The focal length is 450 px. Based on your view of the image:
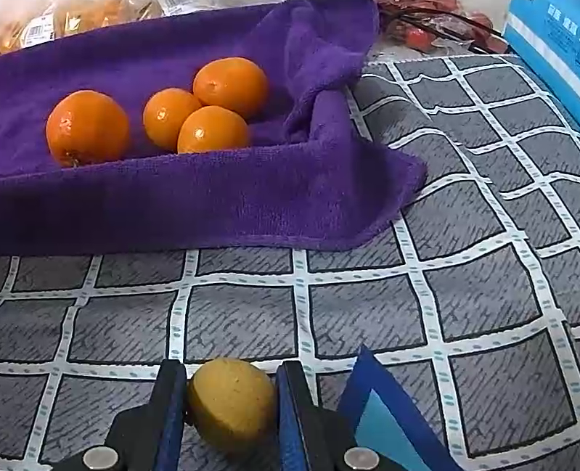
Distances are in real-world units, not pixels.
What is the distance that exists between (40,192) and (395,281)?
0.142 metres

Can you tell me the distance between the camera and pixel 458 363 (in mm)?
131

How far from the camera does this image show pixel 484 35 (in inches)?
12.83

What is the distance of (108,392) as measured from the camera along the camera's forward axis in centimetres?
12.9

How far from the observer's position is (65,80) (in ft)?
1.011

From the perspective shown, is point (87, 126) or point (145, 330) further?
point (87, 126)

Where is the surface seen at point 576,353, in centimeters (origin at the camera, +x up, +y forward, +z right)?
(-3.5, 11.7, 9.2)

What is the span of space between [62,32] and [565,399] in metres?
0.459

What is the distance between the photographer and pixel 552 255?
15.5cm

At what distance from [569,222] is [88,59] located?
341mm

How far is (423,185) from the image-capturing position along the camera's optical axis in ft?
0.627

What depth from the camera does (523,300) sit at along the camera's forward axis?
13.7cm

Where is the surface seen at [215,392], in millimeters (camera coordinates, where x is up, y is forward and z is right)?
(-38, 102, -17)

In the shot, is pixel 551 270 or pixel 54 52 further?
pixel 54 52

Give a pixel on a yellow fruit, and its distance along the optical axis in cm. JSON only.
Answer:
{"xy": [231, 404], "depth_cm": 10.1}

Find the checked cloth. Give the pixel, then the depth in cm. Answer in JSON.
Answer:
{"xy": [548, 318], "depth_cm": 12.9}

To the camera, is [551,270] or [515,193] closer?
[551,270]

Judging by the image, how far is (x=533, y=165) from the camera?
0.196 meters

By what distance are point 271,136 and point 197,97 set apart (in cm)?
4.3
